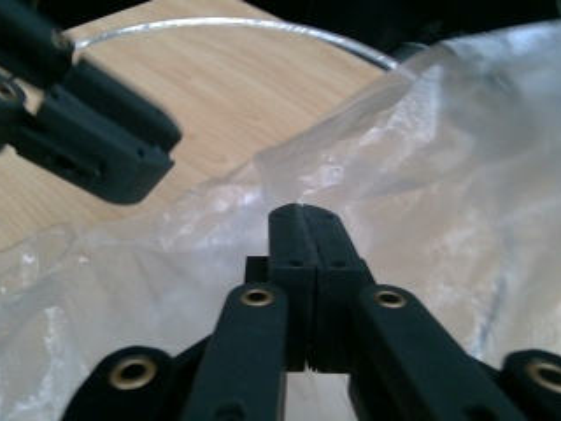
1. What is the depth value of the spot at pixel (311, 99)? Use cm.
40.0 cm or so.
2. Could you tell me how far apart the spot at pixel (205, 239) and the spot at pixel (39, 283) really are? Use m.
Close to 0.114 m.
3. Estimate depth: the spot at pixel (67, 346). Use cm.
Estimated at 22.3 cm.
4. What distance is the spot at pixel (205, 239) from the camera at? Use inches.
Approximately 10.9 in.
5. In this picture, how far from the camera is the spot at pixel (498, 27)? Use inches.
The camera is 70.2 in from the spot at pixel (498, 27).
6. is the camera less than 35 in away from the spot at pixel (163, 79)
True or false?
true
